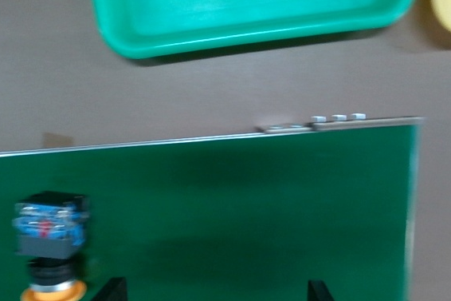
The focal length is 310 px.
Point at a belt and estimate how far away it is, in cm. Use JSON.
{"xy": [246, 214], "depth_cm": 22.9}
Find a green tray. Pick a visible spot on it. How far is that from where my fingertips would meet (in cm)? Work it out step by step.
Where the fingertips would meet: pixel (220, 287), depth ≈ 16.4 cm
Green tray: pixel (254, 22), depth ≈ 26.1 cm
Forward = object depth - fingertip depth = 26.1 - 16.4 = 9.7 cm
Right of the fingertips ≈ 2.3 cm
Down from the fingertips ≈ -18.9 cm
Total distance = √(forward² + right² + down²) = √(9.7² + 2.3² + (-18.9)²) = 21.4 cm
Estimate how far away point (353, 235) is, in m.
0.234
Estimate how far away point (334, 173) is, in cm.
22.3
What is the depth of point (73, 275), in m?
0.231
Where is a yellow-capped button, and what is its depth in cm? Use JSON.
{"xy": [51, 250], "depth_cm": 21.4}
